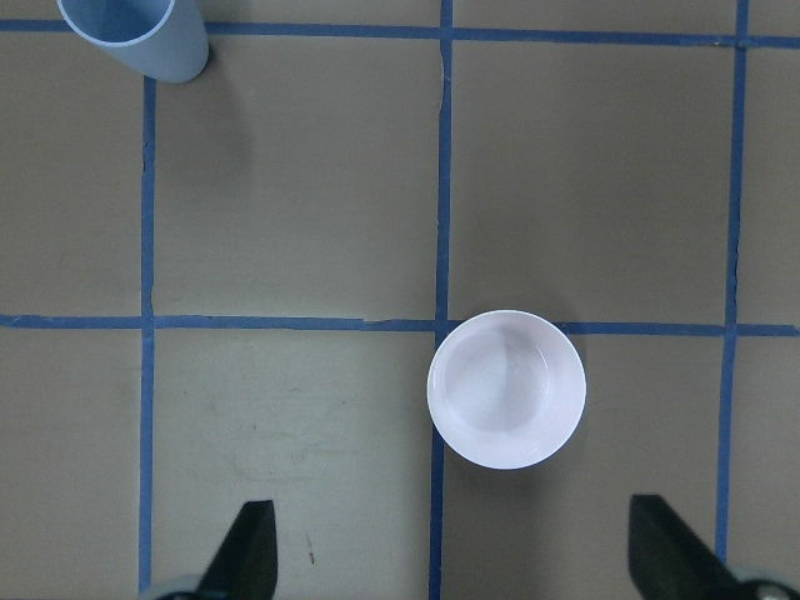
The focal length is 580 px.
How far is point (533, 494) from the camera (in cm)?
47.7
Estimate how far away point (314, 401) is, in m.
0.472
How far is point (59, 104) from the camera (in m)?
0.463
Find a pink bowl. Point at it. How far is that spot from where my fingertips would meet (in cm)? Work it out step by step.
Where the fingertips would meet: pixel (448, 510), depth ≈ 16.0 cm
Pink bowl: pixel (505, 389), depth ≈ 47.0 cm
Ahead = object depth − fingertip depth = 47.0 − 16.0 = 31.0 cm
Right of the fingertips ≈ 7.1 cm
Down from the fingertips ≈ 1.3 cm
Total distance = √(ahead² + right² + down²) = √(31.0² + 7.1² + 1.3²) = 31.8 cm
